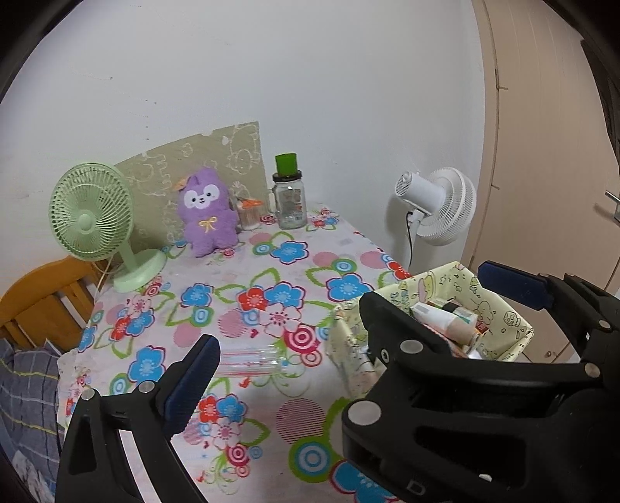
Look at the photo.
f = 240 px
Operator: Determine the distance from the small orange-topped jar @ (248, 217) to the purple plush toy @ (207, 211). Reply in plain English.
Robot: The purple plush toy @ (207, 211) lies at a distance from the small orange-topped jar @ (248, 217) of about 11.8 cm.
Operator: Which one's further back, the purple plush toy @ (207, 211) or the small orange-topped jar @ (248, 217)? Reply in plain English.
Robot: Between the small orange-topped jar @ (248, 217) and the purple plush toy @ (207, 211), the one that lies farther from the camera is the small orange-topped jar.
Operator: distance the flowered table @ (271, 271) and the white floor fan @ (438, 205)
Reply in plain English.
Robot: In the real scene, the flowered table @ (271, 271) and the white floor fan @ (438, 205) are separated by 58.1 cm, point to point.
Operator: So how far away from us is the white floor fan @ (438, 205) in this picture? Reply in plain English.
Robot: The white floor fan @ (438, 205) has a depth from the camera of 68.6 cm.
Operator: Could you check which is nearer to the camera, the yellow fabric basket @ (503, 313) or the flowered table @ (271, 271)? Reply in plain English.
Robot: Weighing the yellow fabric basket @ (503, 313) against the flowered table @ (271, 271) for camera distance, the nearer is the yellow fabric basket.
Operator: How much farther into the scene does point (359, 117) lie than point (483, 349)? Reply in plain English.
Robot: The additional distance from the camera to point (359, 117), beyond point (483, 349), is 38.0 cm.
